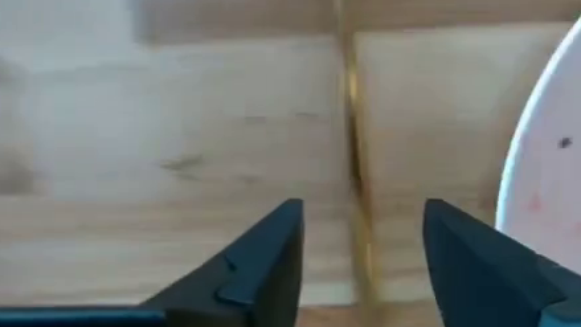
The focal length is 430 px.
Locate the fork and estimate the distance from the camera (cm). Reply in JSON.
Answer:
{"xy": [350, 115], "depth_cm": 13.4}

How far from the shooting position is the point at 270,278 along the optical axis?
68 mm

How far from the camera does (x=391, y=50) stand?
128 mm

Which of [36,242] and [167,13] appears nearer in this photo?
[167,13]

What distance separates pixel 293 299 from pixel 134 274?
3.36 inches

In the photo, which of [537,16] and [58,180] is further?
[58,180]

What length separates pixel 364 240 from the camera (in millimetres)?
143

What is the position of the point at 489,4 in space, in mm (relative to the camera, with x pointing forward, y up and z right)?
(121, 48, 60)

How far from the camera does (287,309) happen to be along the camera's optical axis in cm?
8.5

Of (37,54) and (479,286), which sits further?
(37,54)

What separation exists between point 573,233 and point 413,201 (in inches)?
1.98

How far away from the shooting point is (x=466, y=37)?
0.12 meters

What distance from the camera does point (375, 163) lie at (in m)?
0.14

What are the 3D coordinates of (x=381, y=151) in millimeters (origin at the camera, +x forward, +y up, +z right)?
(135, 4, 29)

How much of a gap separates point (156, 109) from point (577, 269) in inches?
5.64

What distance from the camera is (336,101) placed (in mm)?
133

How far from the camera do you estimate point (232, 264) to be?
0.07 meters

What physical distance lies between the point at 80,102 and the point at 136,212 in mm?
40
